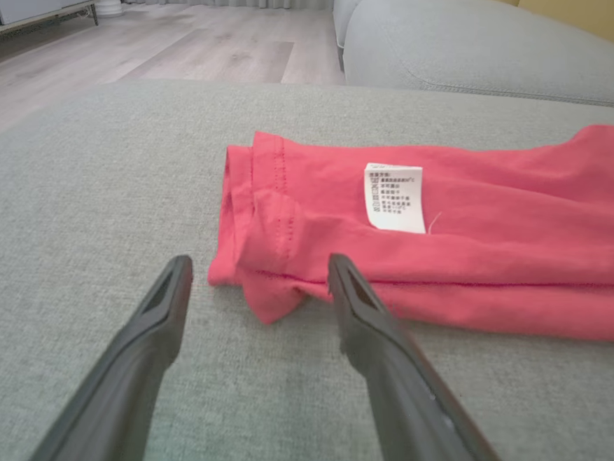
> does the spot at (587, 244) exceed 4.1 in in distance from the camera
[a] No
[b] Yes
[b]
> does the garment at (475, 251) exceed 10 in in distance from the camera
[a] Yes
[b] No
[b]
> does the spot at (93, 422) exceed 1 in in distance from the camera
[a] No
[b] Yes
[b]
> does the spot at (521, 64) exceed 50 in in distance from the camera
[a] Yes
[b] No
[b]
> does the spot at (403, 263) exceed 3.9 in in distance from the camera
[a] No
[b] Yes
[b]
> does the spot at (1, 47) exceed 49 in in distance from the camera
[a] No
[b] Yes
[b]
